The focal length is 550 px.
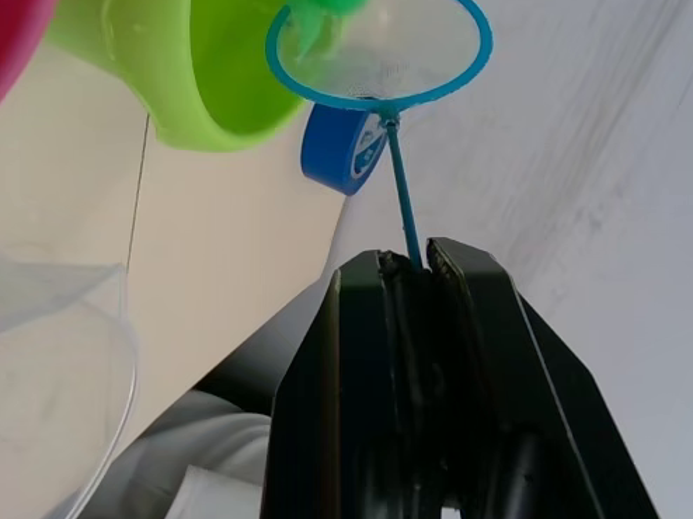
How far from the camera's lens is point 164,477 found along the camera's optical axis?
2.306 feet

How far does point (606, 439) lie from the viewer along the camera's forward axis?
0.060 meters

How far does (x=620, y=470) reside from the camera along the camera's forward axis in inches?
2.33

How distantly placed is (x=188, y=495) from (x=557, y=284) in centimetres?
52.9

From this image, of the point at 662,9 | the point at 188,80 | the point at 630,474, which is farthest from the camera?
the point at 662,9

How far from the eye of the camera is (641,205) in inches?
25.09

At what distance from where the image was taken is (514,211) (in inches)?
27.30

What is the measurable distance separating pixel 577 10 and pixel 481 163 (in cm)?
19.9

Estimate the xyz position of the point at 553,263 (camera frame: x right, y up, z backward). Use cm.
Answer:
(26.7, -0.5, -69.7)

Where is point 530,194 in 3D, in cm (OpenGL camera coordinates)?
(23.1, 8.1, -67.8)

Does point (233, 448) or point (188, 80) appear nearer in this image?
point (188, 80)

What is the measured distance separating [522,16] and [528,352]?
64.9cm

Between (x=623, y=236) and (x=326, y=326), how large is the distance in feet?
2.228

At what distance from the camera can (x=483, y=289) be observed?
7.1cm

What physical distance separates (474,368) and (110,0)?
0.446 ft

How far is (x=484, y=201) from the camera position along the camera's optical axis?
703 millimetres

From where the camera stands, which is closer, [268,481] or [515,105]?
[268,481]

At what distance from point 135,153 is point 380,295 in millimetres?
278

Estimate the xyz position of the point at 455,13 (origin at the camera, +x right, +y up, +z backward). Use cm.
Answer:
(3.9, 8.9, -19.6)

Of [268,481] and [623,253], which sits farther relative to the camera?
[623,253]

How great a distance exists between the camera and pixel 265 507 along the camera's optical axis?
60 mm

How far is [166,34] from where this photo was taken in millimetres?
151

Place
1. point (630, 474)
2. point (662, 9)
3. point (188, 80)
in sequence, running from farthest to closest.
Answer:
point (662, 9) > point (188, 80) > point (630, 474)
